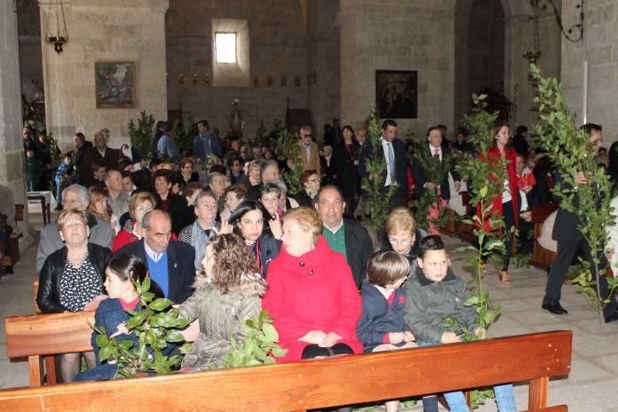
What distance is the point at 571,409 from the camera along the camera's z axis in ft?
13.6

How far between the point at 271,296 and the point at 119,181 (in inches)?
160

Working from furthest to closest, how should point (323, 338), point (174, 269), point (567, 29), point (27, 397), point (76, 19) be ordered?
point (76, 19), point (567, 29), point (174, 269), point (323, 338), point (27, 397)

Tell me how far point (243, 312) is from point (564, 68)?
9.26m

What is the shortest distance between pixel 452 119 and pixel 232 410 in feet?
50.7

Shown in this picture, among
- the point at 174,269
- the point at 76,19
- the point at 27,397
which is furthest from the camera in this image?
the point at 76,19

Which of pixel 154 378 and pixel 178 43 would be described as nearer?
pixel 154 378

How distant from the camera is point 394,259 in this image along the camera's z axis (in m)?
3.83

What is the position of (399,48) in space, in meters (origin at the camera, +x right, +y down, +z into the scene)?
(2.28, -3.99, 16.36)

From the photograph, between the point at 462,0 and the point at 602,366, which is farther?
the point at 462,0

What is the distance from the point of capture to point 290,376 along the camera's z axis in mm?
2658

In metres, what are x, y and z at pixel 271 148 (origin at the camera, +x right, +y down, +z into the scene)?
(-0.78, -1.19, 13.60)

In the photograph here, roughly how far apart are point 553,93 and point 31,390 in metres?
4.50

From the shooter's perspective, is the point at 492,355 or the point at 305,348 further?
the point at 305,348

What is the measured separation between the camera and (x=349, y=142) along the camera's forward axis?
37.9ft

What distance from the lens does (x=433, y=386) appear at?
2.82 metres

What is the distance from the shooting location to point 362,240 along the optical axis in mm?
4909

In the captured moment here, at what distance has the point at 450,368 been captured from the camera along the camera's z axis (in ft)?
9.33

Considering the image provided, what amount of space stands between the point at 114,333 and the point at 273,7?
927 inches

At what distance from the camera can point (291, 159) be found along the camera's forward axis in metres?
9.98

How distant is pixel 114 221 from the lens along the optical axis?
6.29 meters

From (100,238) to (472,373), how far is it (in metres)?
3.58

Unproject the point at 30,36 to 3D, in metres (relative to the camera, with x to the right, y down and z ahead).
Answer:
(-10.09, -6.14, 24.21)
